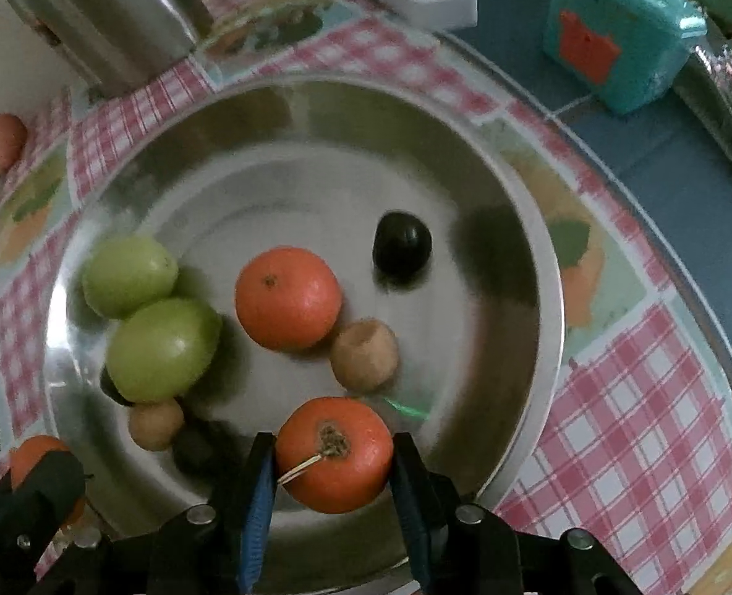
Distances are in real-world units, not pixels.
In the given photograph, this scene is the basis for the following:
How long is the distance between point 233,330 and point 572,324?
0.15 m

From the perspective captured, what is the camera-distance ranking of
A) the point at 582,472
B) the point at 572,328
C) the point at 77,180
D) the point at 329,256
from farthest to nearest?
the point at 77,180 → the point at 329,256 → the point at 572,328 → the point at 582,472

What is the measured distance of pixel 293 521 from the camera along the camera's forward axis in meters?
0.13

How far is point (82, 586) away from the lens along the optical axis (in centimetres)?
3.9

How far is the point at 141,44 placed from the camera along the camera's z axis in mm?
209

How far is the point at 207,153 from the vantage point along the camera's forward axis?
18.1 cm

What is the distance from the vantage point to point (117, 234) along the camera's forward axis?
0.568 feet

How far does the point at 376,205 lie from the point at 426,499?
0.12 meters

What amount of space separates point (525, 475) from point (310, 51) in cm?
26.2

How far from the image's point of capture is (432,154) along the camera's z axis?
5.93 inches

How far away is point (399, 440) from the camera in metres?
0.11

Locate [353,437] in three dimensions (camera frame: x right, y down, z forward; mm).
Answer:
(-3, 38, 100)

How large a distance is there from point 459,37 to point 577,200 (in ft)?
0.45

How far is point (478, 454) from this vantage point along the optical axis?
4.41 inches

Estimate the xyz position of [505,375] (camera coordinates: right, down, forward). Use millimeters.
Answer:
(47, 25, 120)

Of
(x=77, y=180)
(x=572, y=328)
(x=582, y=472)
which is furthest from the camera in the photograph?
(x=77, y=180)

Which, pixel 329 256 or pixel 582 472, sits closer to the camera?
pixel 582 472

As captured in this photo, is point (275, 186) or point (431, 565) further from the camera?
point (275, 186)

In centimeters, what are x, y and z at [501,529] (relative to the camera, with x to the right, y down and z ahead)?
(3.2, 5.0, 7.0)

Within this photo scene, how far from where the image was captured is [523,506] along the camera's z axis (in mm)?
119

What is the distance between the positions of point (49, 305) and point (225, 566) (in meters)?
0.17
